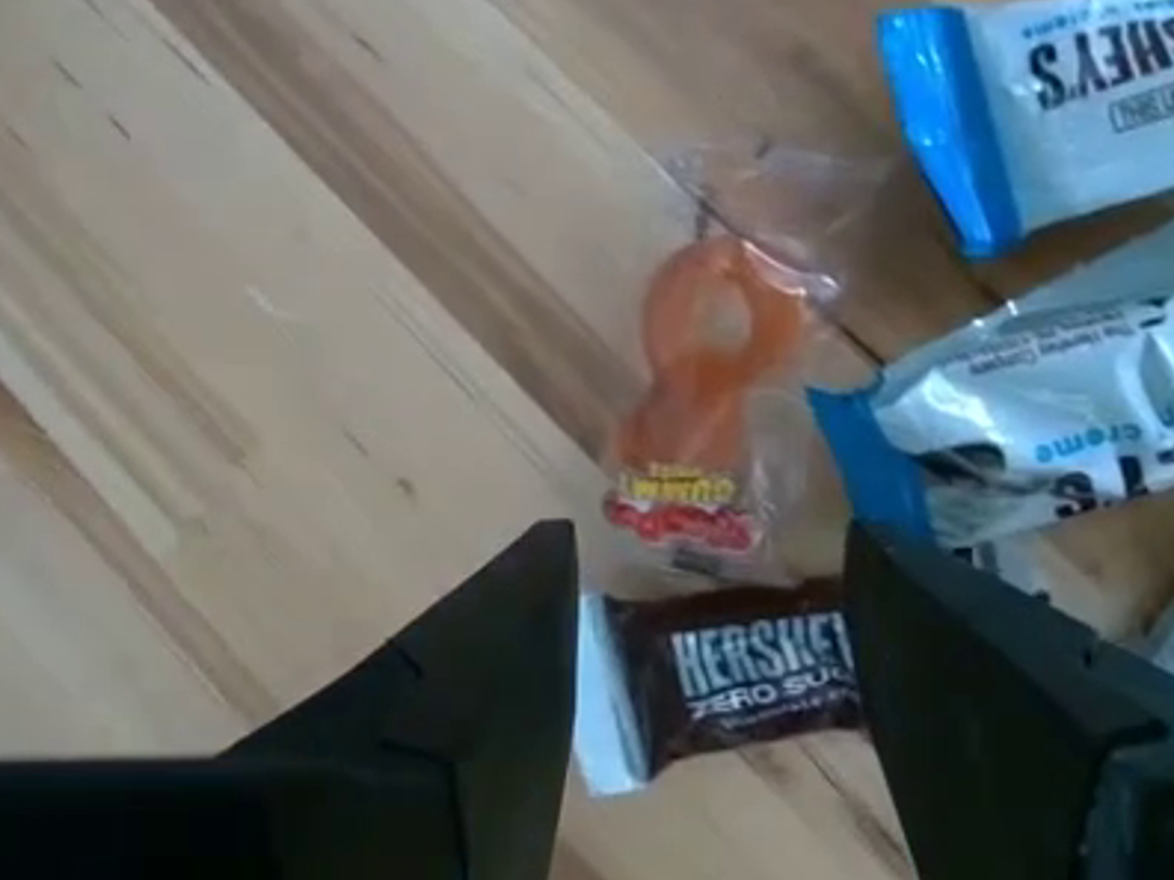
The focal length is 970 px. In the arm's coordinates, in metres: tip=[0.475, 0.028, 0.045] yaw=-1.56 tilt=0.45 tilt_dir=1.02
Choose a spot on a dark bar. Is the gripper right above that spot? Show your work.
Dark bar: at (742, 674)
Spot straight below the gripper: (815, 477)
Offset right in the picture ≈ -0.008 m
Offset up in the picture ≈ -0.029 m
Picture right, in the arm's axes = (cos(yaw), sin(yaw)) = (cos(-1.56), sin(-1.56)) = (0.011, -1.000)
Picture up, in the arm's axes = (-sin(yaw), cos(yaw)) = (1.000, 0.011)
Move = offset right * picture right + offset up * picture up = -0.008 * (0.011, -1.000) + (-0.029) * (1.000, 0.011) = (-0.029, 0.008) m
New position = tip + move = (0.475, 0.028) + (-0.029, 0.008) = (0.446, 0.036) m
Distance to move = sqrt((-0.029)^2 + 0.008^2) = 0.030 m
Lined up (within 0.02 m)? 0.030 >= 0.02, so no
